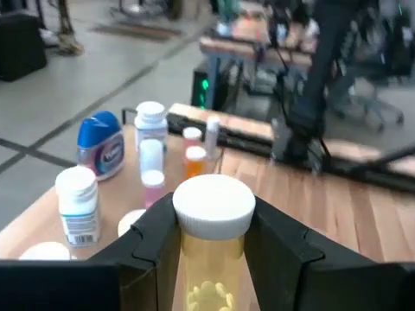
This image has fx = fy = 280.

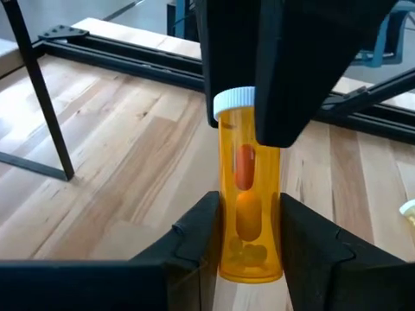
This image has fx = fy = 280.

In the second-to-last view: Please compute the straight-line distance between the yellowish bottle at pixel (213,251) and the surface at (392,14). The yellowish bottle at pixel (213,251) and the surface at (392,14) are 0.59 meters apart.
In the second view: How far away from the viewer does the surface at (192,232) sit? From where the picture was taken, the surface at (192,232) is about 0.07 meters away.
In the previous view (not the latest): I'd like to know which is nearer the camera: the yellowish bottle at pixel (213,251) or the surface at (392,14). Comparing how far the yellowish bottle at pixel (213,251) and the surface at (392,14) are from the camera, the nearer is the yellowish bottle at pixel (213,251).
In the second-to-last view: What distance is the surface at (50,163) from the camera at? The depth at the surface at (50,163) is 1.92 meters.
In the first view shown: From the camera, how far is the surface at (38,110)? The camera sees the surface at (38,110) at a depth of 2.46 meters.
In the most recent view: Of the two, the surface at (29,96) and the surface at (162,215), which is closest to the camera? Of the surface at (29,96) and the surface at (162,215), the shallower in depth is the surface at (162,215).
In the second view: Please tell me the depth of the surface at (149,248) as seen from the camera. From the lens, the surface at (149,248) is about 0.07 meters away.
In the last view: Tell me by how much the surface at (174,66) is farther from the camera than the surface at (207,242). The depth of the surface at (174,66) exceeds that of the surface at (207,242) by 0.43 meters.
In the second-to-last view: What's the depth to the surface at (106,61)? The camera's distance to the surface at (106,61) comes out to 3.59 meters.
